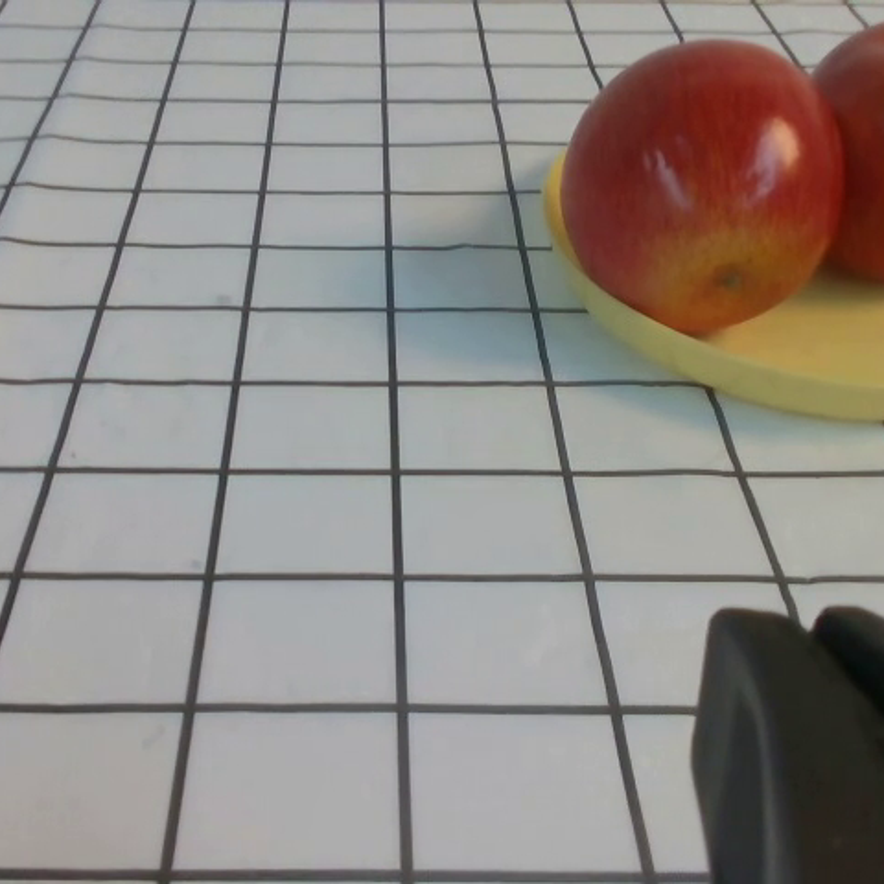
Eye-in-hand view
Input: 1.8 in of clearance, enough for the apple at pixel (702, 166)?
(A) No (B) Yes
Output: A
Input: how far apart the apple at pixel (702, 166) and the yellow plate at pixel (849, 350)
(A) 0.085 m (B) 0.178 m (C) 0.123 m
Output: A
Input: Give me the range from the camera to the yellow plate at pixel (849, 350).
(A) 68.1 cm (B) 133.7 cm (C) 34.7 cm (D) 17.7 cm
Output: C
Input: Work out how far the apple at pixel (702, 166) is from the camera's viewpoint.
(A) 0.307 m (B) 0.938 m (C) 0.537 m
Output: A
